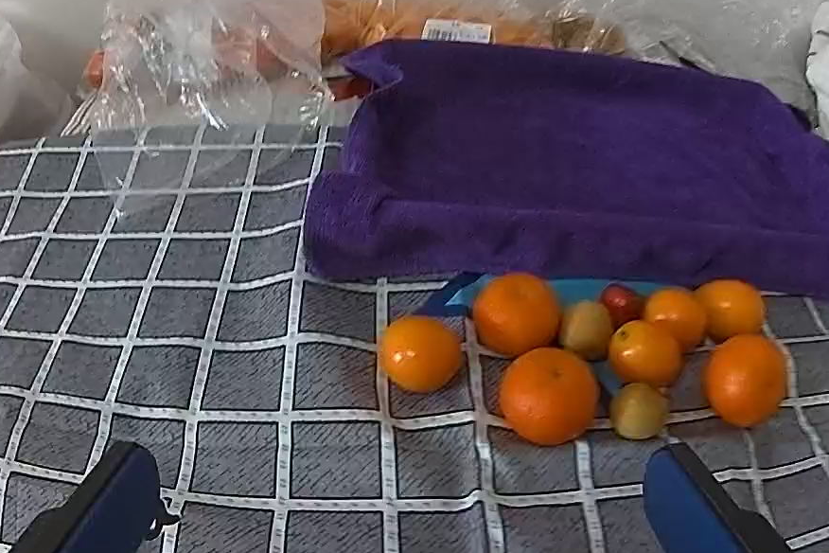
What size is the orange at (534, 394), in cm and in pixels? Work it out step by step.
Physical size: about 4.1 cm
Edge pixels: (498, 389), (597, 404)
Size in the image = sqrt((597 - 498)^2 + (404 - 389)^2) = 100 px
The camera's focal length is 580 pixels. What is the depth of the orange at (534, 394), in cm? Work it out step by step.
Distance = focal length * physical size / size in the image = 580 * 4.1 / 100 = 23.8 cm
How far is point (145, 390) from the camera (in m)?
0.24
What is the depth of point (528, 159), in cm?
36.5
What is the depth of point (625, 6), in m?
0.45
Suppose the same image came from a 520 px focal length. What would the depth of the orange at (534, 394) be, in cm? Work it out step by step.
Distance = focal length * physical size / size in the image = 520 * 4.1 / 100 = 21.3 cm
